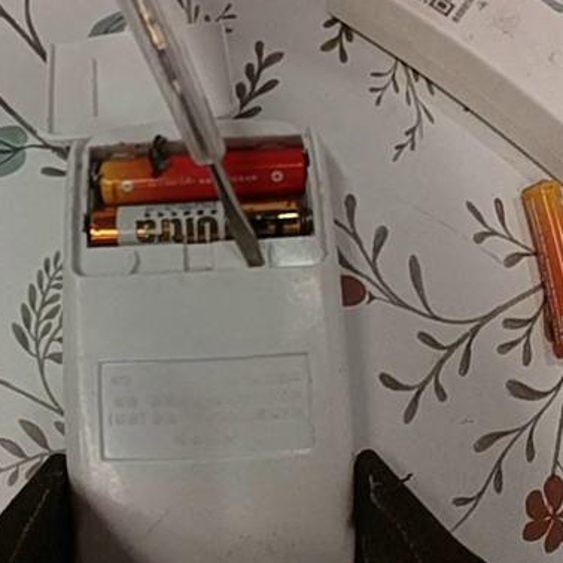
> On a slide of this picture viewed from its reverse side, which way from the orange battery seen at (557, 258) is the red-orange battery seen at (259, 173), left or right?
right
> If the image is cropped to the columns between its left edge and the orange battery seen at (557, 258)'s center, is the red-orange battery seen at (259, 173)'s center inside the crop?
yes
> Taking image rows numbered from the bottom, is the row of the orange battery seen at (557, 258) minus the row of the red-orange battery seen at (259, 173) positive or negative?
negative
